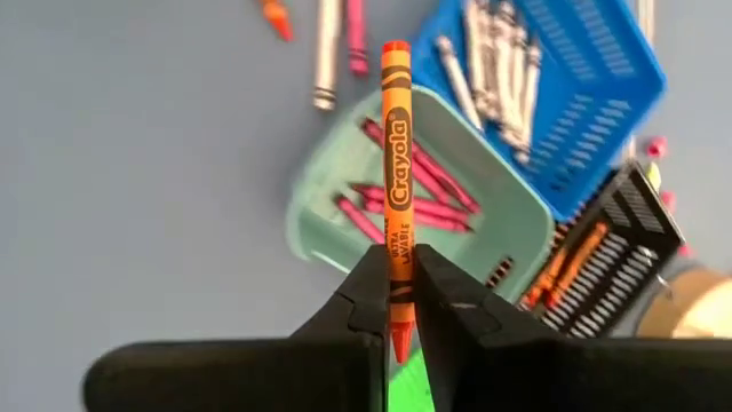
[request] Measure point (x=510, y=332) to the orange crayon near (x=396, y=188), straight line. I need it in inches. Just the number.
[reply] 2.1
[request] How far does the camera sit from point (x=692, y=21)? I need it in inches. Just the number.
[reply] 11.9
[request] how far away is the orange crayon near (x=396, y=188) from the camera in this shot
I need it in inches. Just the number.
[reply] 4.1
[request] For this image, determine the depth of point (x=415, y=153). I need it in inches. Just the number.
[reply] 9.5
